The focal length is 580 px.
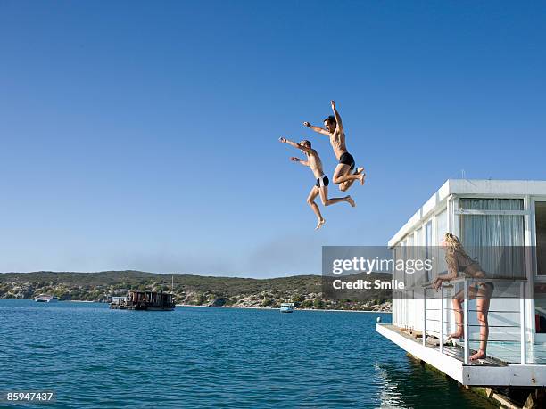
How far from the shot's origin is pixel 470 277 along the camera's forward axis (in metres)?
8.48

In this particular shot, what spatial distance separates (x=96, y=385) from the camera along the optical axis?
1869 cm

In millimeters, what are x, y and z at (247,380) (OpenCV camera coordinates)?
(-892, 6168, 20453)

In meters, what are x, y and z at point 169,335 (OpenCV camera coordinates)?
(-8.34, 10.52, 46.75)

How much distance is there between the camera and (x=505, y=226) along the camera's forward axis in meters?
12.0

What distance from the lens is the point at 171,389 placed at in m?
17.9

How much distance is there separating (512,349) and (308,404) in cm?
667

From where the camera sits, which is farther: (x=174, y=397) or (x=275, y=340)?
(x=275, y=340)

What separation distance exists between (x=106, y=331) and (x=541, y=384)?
46.8m

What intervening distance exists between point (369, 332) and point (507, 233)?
1962 inches

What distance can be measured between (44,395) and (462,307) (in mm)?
11933

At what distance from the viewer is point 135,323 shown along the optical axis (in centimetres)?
6769

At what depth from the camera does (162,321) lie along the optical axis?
76188mm

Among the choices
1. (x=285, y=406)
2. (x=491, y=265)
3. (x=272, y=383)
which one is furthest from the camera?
(x=272, y=383)

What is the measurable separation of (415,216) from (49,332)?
123ft

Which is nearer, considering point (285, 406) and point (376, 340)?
point (285, 406)

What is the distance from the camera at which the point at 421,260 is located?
1723 centimetres

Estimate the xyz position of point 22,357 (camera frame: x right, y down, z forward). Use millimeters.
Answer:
(-11493, 7047, 26766)

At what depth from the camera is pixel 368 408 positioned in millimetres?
14930

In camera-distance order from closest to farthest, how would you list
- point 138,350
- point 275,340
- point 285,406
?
point 285,406 < point 138,350 < point 275,340

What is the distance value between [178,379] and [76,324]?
44466 millimetres

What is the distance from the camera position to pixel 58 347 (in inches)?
1289

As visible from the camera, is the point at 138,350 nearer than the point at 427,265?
No
